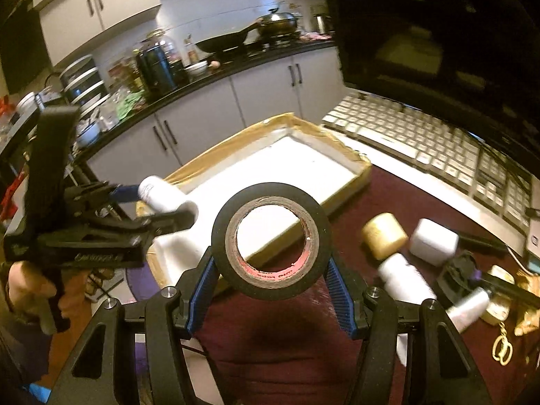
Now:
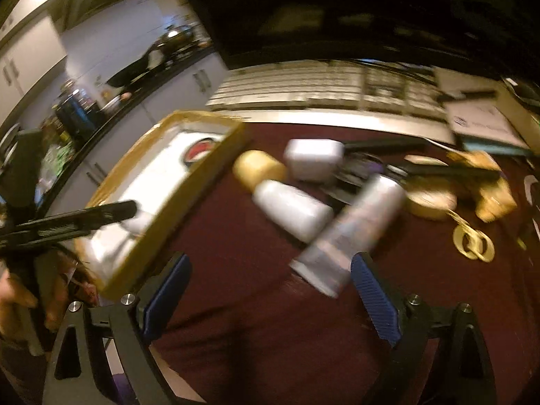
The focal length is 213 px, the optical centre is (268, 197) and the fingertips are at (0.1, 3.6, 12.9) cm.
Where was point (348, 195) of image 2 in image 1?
[449, 290]
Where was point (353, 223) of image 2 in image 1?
[451, 319]
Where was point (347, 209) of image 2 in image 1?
[450, 306]
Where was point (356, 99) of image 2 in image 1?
[470, 185]
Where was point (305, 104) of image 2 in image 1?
[427, 168]
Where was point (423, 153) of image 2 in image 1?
[502, 262]
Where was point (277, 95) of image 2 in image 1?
[402, 145]
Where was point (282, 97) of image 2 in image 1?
[407, 151]
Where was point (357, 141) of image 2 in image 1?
[464, 232]
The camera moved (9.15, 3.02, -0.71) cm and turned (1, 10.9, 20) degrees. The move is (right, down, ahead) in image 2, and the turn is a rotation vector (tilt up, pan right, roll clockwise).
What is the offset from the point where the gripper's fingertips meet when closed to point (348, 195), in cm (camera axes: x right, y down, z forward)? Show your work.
Same point in image 1: (449, 290)
Lens distortion: too large to triangulate
Estimated depth ≈ 15.8 cm
Right of the camera ≈ 6.2 cm
Down from the camera ≈ -0.1 cm
Offset = (right, down, depth) - fingertips = (6.2, -0.1, 15.8) - (0.1, 3.6, 12.9) = (6.1, -3.7, 2.9) cm
Between the fingers? no
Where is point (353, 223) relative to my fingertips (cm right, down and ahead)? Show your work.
Same point in image 1: (451, 319)
Lens distortion: too large to triangulate
Estimated depth ≈ 13.1 cm
Right of the camera ≈ 5.5 cm
Down from the camera ≈ 1.7 cm
Offset = (right, down, depth) - fingertips = (5.5, 1.7, 13.1) - (0.1, 3.6, 12.9) = (5.4, -1.9, 0.2) cm
Between the fingers? no
